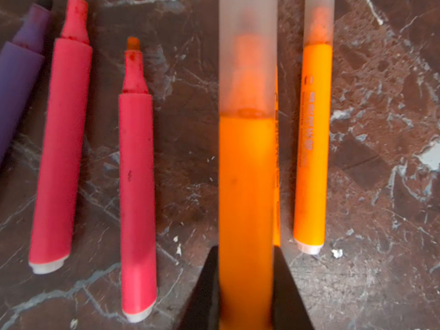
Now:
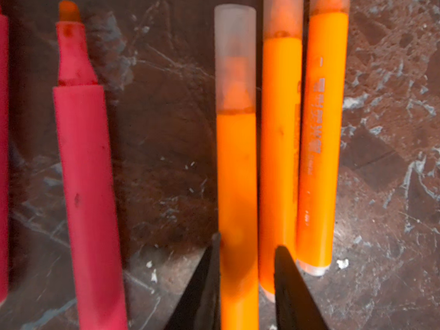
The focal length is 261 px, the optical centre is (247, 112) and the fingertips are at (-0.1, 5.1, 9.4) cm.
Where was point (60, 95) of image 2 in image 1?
[123, 99]
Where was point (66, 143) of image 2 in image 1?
[125, 133]
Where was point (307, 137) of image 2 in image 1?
[302, 138]
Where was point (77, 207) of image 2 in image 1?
[129, 181]
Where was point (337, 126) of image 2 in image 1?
[325, 130]
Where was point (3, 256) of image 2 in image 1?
[70, 220]
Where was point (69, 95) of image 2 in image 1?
[129, 100]
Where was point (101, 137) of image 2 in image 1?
[148, 132]
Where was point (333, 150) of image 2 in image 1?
[322, 148]
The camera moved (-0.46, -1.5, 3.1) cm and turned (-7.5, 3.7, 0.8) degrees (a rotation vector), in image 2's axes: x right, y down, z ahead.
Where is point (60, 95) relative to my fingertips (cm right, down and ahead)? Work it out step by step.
Same point in image 1: (123, 99)
Lens distortion: small
Corrected for the turn = (123, 99) rotated by (7.5, -3.7, -0.8) degrees = (99, 65)
Shift in x = 99 − 60 = 39 px
Pixels from centre = 99 − 247 = -148 px
Depth = (focal length × move right − pixels from centre × move ahead) / shift = (261 × (-0.46) − (-148) × 3.1) / 39 = (-120.06 − (-458.8)) / 39 = 338.74 / 39 = 8.7 cm
Right of the camera = (x − centre x) × depth / focal length = (60 − 247) × 8.7 / 261 = -6.2 cm
Down from the camera = (y − centre y) × depth / focal length = (95 − 112) × 8.7 / 261 = -0.6 cm
Offset = (right, down, depth) − fingertips = (-6.2, -0.6, 8.7) − (-0.1, 5.1, 9.4) = (-6.1, -5.7, -0.7) cm
Between the fingers? no
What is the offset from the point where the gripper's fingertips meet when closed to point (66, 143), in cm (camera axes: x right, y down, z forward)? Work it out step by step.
Same point in image 1: (125, 133)
Lens distortion: small
Corrected for the turn = (125, 133) rotated by (7.5, -3.7, -0.8) degrees = (104, 101)
Shift in y = 101 − 143 = -42 px
Pixels from centre = 101 − 112 = -11 px
Depth = (focal length × move down − pixels from centre × move ahead) / shift = (261 × (-1.5) − (-11) × 3.1) / (-42) = (-391.5 − (-34.1)) / (-42) = -357.4 / (-42) = 8.5 cm
Right of the camera = (x − centre x) × depth / focal length = (66 − 247) × 8.5 / 261 = -5.9 cm
Down from the camera = (y − centre y) × depth / focal length = (143 − 112) × 8.5 / 261 = 1.0 cm
Offset = (right, down, depth) − fingertips = (-5.9, 1.0, 8.5) − (-0.1, 5.1, 9.4) = (-5.8, -4.1, -0.9) cm
Between the fingers? no
